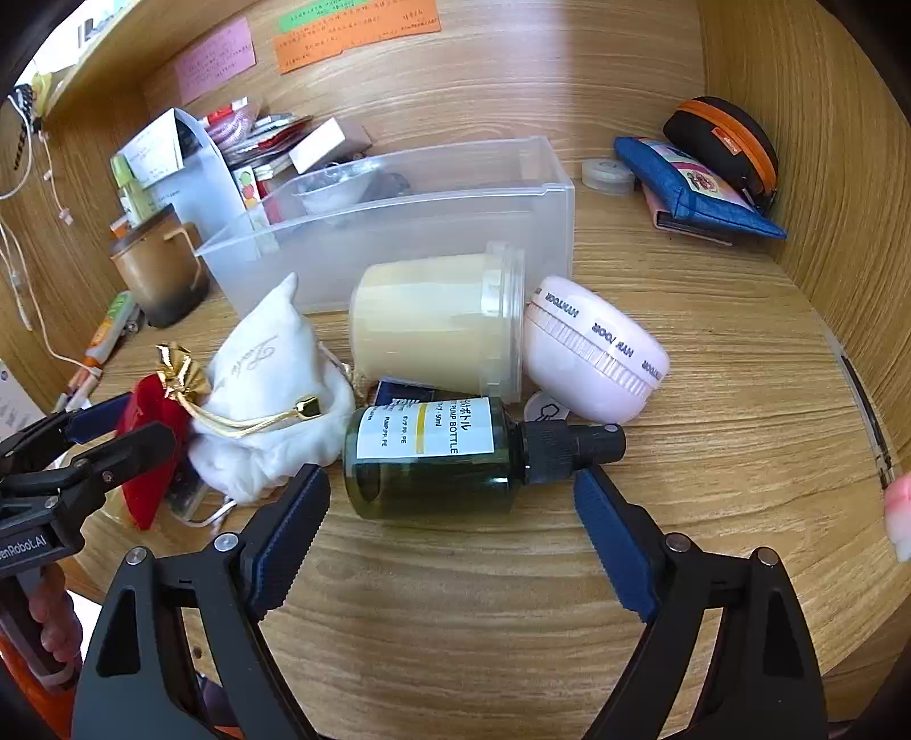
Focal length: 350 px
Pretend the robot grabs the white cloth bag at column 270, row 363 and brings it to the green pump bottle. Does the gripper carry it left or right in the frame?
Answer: Right
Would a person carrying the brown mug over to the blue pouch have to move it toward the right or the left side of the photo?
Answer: Right
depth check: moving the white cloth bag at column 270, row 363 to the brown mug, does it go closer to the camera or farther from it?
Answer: Farther
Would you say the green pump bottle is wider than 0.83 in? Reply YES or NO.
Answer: YES
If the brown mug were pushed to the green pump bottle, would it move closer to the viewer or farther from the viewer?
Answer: Closer
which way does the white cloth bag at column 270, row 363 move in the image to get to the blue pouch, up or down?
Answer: Up
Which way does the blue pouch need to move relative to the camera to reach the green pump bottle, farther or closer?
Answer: Closer
